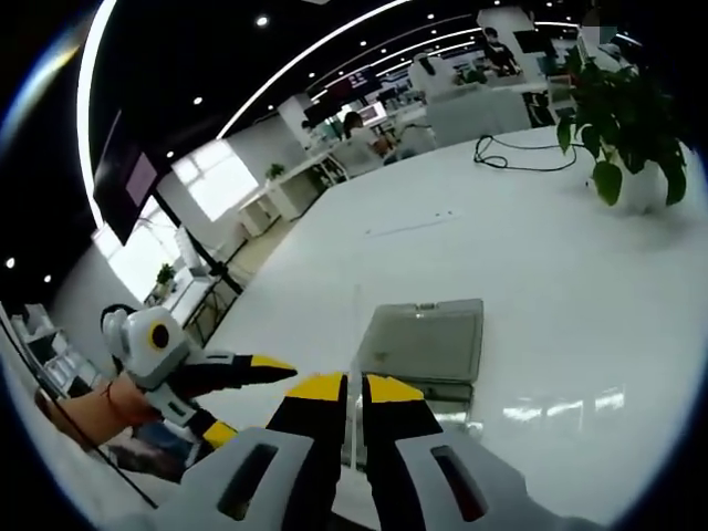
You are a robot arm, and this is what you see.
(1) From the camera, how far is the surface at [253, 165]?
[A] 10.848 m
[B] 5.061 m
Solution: [B]
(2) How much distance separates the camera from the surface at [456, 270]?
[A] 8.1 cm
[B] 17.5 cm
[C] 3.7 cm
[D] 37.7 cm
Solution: [D]
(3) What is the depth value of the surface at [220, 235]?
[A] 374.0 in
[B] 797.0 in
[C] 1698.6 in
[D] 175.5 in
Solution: [D]
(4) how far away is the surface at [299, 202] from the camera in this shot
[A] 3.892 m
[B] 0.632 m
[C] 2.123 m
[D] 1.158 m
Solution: [A]
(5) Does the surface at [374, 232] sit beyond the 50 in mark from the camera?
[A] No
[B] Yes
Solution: [A]
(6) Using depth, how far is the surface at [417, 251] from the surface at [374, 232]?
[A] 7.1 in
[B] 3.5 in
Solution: [A]
